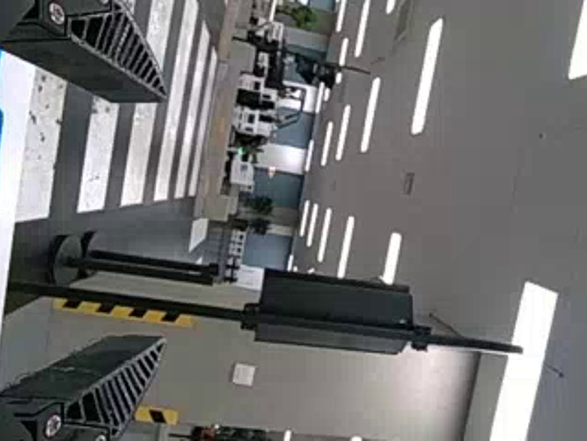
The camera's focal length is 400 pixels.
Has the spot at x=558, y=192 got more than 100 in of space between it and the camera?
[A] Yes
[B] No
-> B
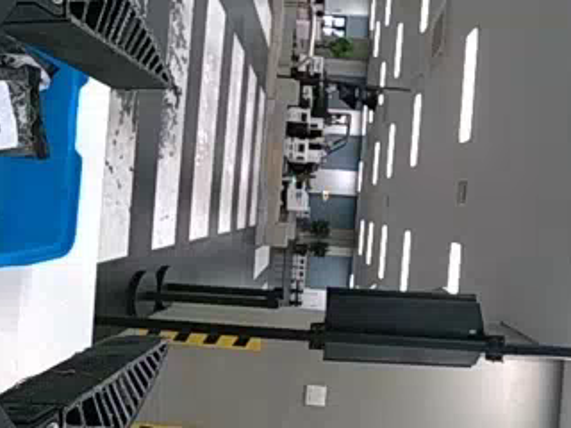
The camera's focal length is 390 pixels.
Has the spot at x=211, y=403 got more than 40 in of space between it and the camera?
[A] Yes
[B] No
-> A
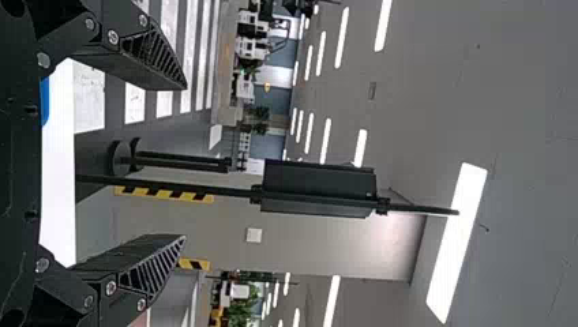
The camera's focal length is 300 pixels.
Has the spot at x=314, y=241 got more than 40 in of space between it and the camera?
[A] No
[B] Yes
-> B
